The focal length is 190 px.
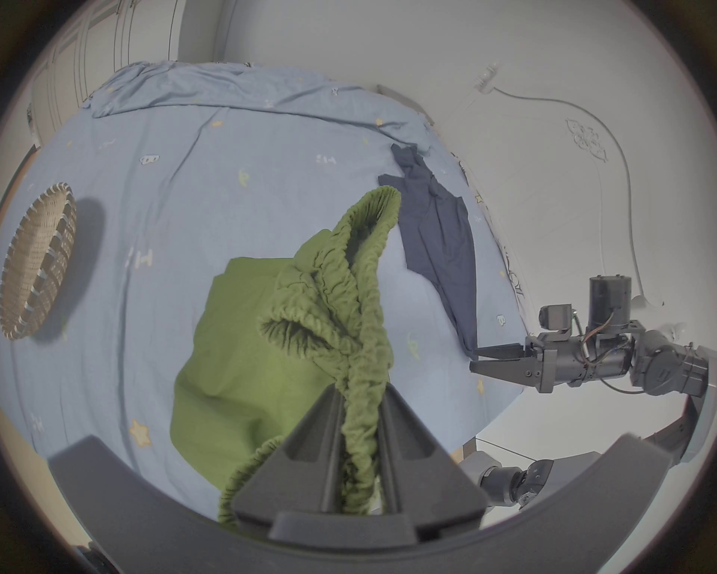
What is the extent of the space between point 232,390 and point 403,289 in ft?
1.056

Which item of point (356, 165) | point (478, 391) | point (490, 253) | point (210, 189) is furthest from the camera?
point (490, 253)

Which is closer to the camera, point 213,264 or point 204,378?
point 204,378

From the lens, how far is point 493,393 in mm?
387

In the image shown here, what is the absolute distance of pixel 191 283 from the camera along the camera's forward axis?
0.707 ft

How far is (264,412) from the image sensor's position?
19.6cm

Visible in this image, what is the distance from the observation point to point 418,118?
0.698 metres

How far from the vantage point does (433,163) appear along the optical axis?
696mm

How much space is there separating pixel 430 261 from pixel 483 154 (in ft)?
2.593

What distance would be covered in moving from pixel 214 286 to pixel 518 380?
1.229 feet

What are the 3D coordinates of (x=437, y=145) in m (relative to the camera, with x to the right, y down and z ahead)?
(0.409, -0.726, 0.815)

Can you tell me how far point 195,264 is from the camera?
22.5cm

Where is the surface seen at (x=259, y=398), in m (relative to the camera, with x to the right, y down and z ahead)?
(-0.119, 0.135, 0.197)

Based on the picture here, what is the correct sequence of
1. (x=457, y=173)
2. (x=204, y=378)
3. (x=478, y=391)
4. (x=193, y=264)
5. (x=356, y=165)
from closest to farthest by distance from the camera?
(x=204, y=378), (x=193, y=264), (x=478, y=391), (x=356, y=165), (x=457, y=173)

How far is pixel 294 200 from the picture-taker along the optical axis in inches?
13.27

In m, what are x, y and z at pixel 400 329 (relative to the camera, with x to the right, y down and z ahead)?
(0.076, 0.077, 0.335)

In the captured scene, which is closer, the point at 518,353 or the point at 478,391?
the point at 518,353

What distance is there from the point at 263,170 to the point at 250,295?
10.58 inches

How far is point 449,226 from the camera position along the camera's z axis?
528mm

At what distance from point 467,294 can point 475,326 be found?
3.21 inches

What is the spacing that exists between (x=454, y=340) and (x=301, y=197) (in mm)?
432

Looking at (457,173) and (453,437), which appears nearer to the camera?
(453,437)

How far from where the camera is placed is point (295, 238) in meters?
0.310
